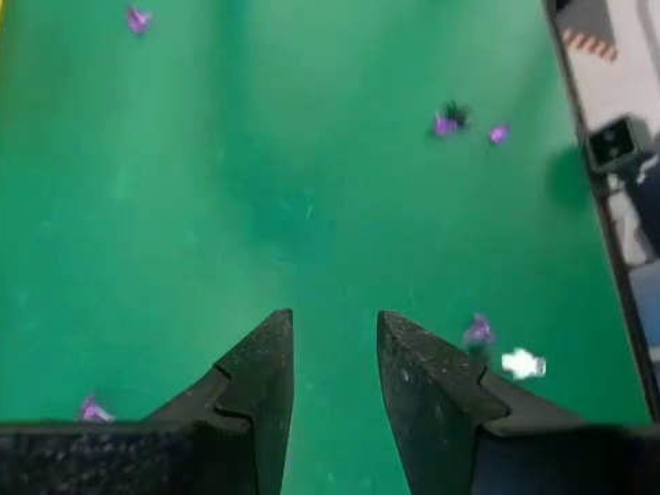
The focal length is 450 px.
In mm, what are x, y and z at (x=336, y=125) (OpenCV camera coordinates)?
(4, -103, 380)

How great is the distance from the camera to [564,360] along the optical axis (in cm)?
38.6

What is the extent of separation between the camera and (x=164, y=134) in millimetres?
321

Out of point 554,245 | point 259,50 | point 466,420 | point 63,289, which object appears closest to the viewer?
point 466,420

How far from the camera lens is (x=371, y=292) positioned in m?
0.34

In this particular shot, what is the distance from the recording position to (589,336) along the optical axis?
1.327 feet

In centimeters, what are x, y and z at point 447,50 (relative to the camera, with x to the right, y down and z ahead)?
(11.8, -19.9, 45.9)

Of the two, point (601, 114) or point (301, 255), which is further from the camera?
point (601, 114)

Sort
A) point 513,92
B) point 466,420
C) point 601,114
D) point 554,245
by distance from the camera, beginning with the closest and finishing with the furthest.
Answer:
point 466,420 < point 554,245 < point 513,92 < point 601,114

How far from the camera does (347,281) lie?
1.107 ft

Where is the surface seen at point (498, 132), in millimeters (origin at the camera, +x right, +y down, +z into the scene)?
(162, -111, 443)

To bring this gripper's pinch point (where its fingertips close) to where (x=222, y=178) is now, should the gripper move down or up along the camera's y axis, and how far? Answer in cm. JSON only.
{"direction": "up", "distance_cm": 7.2}

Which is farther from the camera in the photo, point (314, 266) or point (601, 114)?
point (601, 114)

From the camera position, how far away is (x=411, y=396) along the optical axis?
0.08 m

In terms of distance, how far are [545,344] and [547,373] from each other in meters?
0.02

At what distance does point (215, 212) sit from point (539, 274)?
0.29m

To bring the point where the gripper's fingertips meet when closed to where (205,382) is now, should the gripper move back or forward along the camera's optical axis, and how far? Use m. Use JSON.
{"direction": "back", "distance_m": 0.042}

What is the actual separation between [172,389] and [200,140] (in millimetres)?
180

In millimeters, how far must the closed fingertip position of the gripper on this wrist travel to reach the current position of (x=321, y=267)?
224

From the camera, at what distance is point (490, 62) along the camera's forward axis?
47.6 centimetres

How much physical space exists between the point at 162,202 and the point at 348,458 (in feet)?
0.71

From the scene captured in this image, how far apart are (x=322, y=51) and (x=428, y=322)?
25.3cm

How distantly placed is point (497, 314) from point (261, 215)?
0.687 feet

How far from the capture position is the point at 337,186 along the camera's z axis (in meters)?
0.36

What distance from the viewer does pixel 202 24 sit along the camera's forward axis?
0.36 metres

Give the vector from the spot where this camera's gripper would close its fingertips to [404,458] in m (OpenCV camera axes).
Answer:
(0.013, 0.021, -0.022)

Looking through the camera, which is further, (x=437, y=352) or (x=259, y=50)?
(x=259, y=50)
